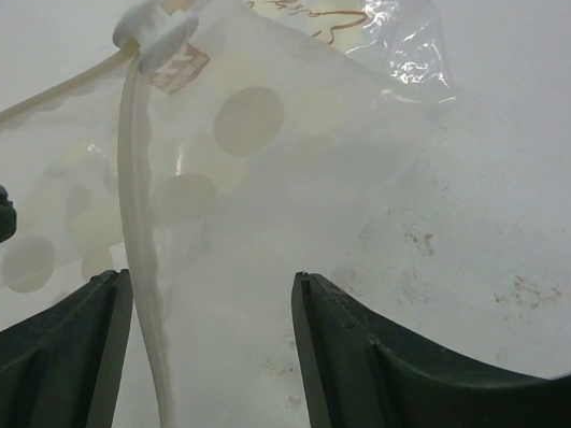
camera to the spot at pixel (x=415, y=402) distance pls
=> Approx. 62 millimeters.
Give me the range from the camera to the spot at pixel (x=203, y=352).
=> Approx. 315 millimeters.
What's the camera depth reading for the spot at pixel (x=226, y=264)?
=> Approx. 337 millimeters.
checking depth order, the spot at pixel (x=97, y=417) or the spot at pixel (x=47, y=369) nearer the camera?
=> The spot at pixel (x=47, y=369).
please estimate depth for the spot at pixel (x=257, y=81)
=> Approx. 380 millimeters.
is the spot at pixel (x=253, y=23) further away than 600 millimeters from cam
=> No.
